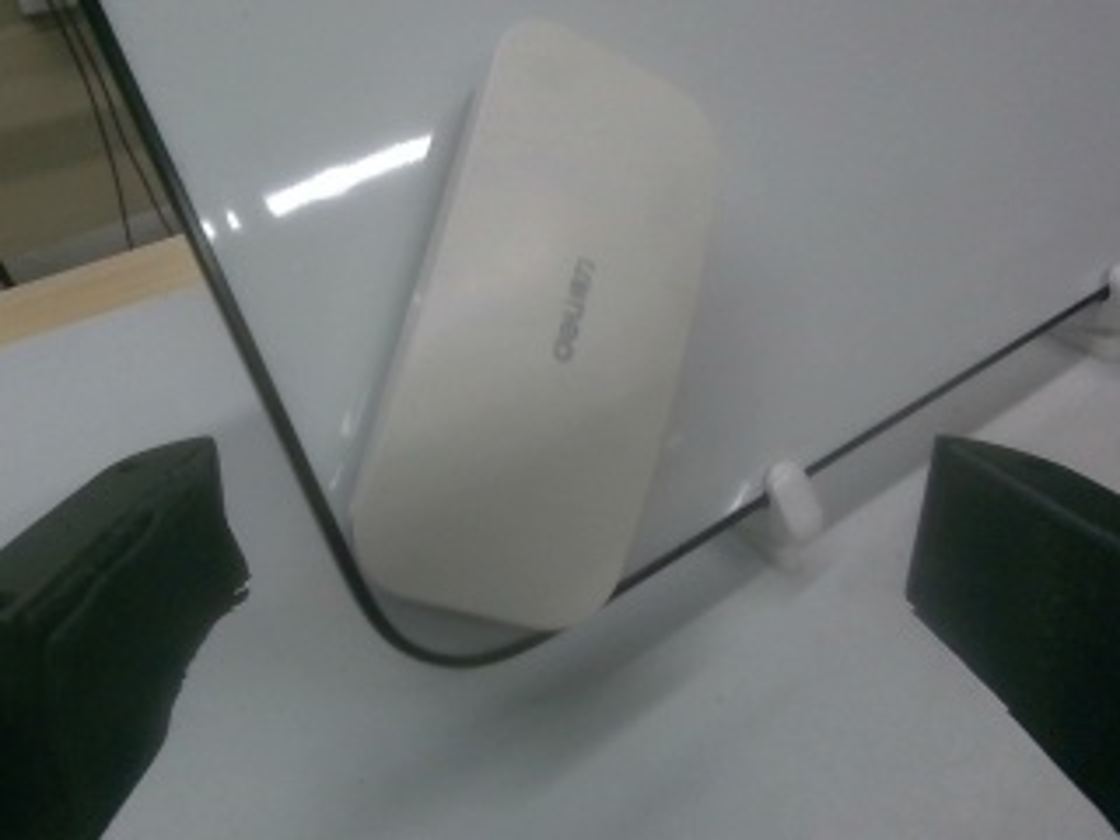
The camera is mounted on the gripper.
how wide the eraser is? Answer: about 6.4 cm
How far off is the eraser from whoever took this picture? Answer: about 16.4 cm
Please estimate the real-world length of the eraser, taking its longest visible dimension. Answer: about 13.1 cm
